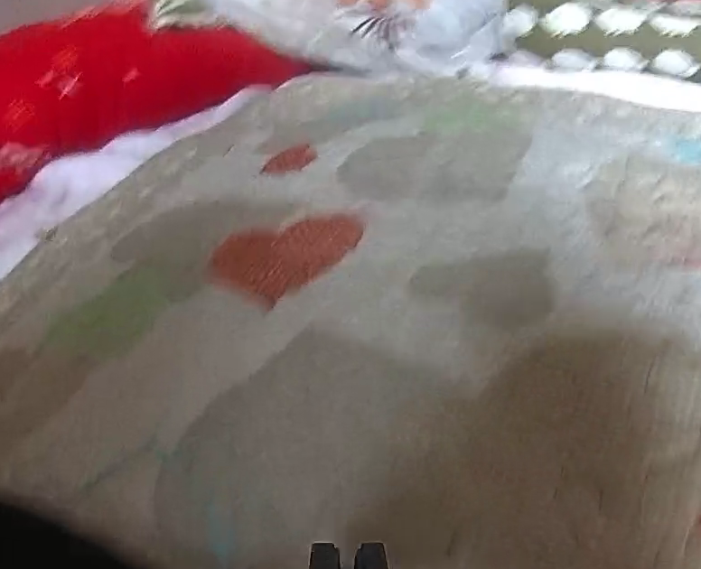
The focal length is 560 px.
Q1. Estimate the camera's range to pixel column 159, row 317. Give it in centimetres. Round it.
A1. 29 cm

Q2. How long would a straight line from pixel column 681, row 380 to pixel column 639, row 286 be, in centimetres? Round it.
A2. 6 cm

Q3. i need the depth for pixel column 44, row 31
Give it in centimetres. Round it.
A3. 66 cm

Q4. What's the z-distance of pixel column 639, row 286 from the camera, in centimetres? Round it.
A4. 22 cm

Q5. Could you estimate how far pixel column 518, row 181 is from the camera, in centimetres? Round it.
A5. 32 cm

Q6. Does pixel column 589, row 102 fall at a range of less than 30 cm from the camera? (Y/N)
A6. N

